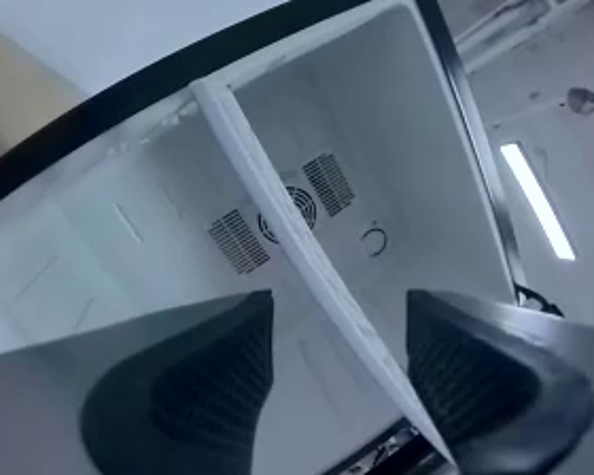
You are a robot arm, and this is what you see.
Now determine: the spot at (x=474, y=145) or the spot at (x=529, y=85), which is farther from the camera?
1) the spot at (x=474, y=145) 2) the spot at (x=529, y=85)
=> 2)
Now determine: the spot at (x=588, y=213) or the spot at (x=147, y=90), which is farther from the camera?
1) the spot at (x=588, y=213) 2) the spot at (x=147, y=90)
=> 1)
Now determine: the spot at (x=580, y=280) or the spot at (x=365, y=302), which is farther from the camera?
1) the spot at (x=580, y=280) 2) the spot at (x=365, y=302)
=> 1)
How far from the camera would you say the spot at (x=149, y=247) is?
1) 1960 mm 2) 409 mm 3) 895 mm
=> 2)
